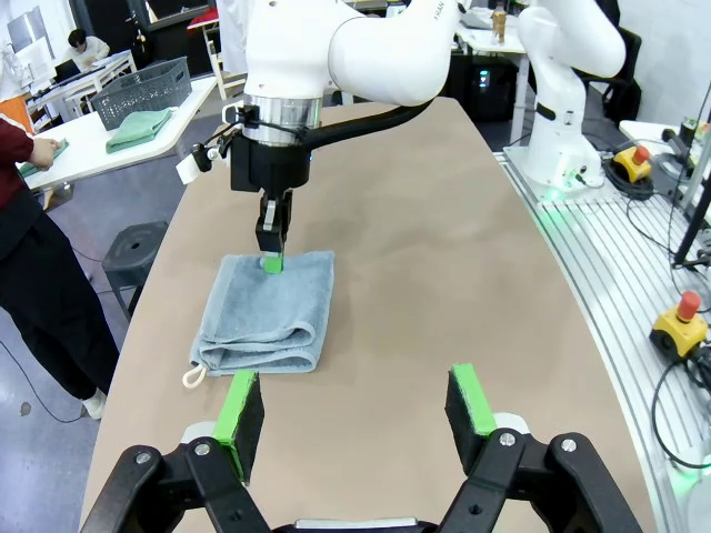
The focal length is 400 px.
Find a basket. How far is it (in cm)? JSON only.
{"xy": [157, 88], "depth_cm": 103.6}
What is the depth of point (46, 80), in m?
3.16
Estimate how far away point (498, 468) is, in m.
0.09
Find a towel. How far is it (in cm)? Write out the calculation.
Pixel: (264, 321)
Edges: (204, 316), (328, 311)
Size in the image = √((328 - 204)² + (316 - 311)²) = 124 px
Actual size ≈ 15.4 cm
Depth = focal length · actual size / size in the image = 400 · 15.4 / 124 = 49.7 cm
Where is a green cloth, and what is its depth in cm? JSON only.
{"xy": [139, 128], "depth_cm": 95.4}
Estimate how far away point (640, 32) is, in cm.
199.7
